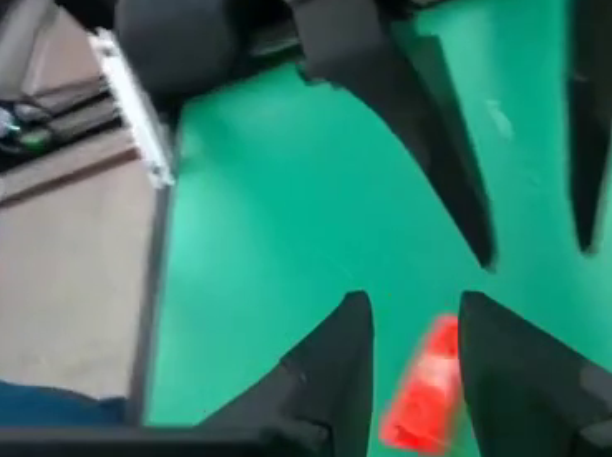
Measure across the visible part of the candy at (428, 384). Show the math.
Actual size: about 8.5 cm
Edge pixels: (412, 450), (446, 314)
Apparent size = sqrt((446 - 412)^2 + (450 - 314)^2) = 140 px
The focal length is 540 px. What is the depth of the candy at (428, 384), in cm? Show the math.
Distance from the camera = focal length * actual size / apparent size = 540 * 8.5 / 140 = 32.8 cm
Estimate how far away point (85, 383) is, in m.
1.52
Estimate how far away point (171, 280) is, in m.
0.47
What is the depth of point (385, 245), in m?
0.40
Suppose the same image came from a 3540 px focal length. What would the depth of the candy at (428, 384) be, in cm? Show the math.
Distance from the camera = focal length * actual size / apparent size = 3540 * 8.5 / 140 = 214.9 cm
